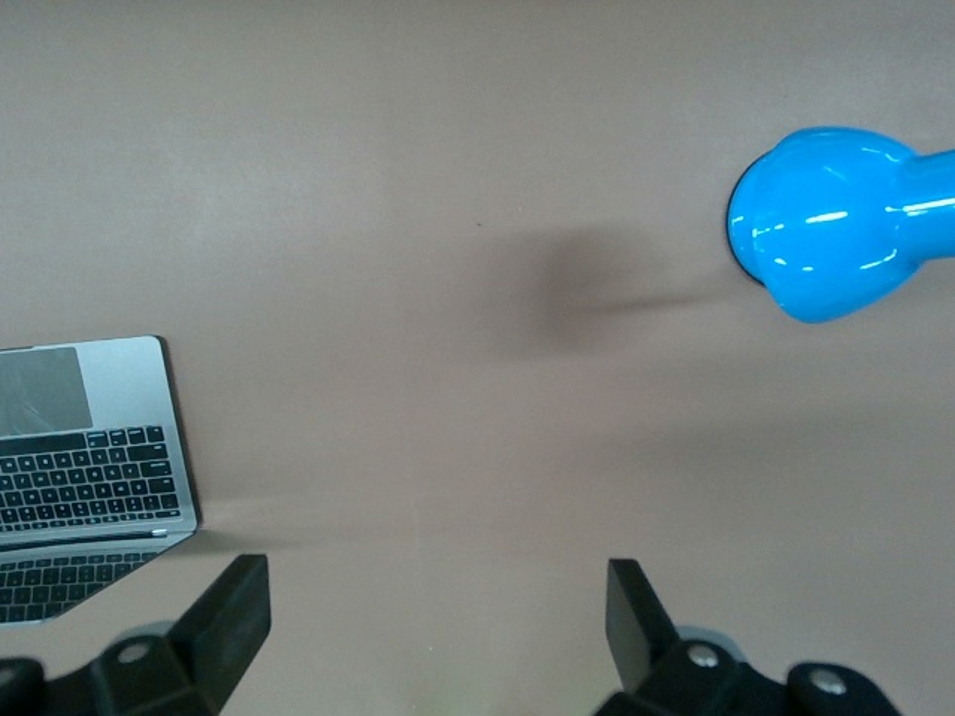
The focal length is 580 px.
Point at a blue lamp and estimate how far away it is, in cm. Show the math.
Pixel: (840, 212)
Edges: (840, 129), (840, 315)
Size in the image = 315 − 129 = 186 px
True size ≈ 10.9 cm
Distance = focal length × true size ÷ size in the image = 580 × 10.9 ÷ 186 = 34.0 cm
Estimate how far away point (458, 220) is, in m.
0.560
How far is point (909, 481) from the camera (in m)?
0.612
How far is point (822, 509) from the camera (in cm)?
61.7
